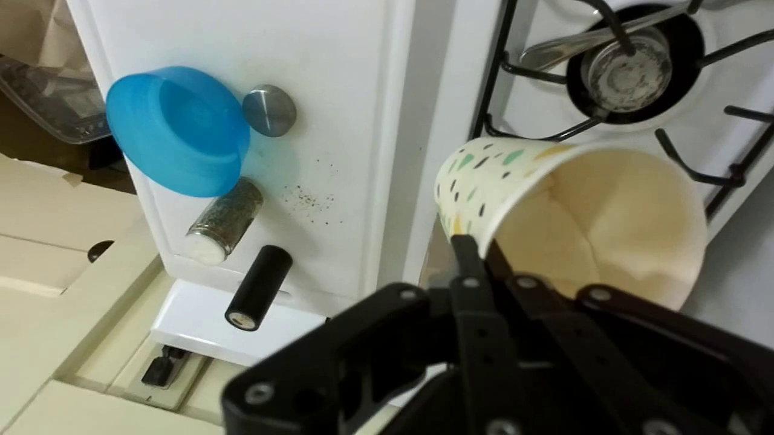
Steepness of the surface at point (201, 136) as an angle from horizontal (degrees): 3°
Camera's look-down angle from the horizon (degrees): 47°
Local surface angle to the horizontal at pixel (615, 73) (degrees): 5°
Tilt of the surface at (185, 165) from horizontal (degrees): 77°
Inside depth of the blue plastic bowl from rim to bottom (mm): 44 mm
